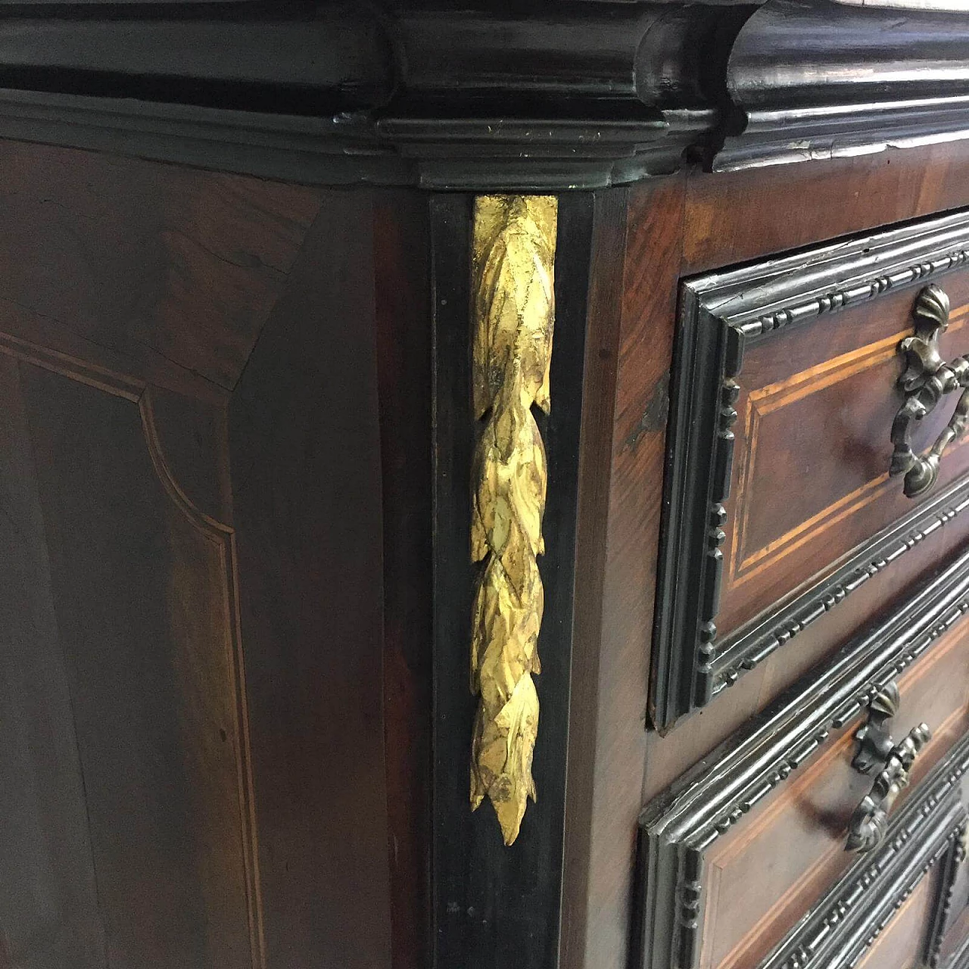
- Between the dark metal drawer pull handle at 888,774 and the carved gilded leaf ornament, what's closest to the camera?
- the carved gilded leaf ornament
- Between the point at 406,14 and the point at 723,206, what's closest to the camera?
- the point at 406,14
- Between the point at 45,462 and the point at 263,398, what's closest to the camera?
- the point at 263,398
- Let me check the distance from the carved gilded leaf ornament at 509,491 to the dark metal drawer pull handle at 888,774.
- 0.446 meters
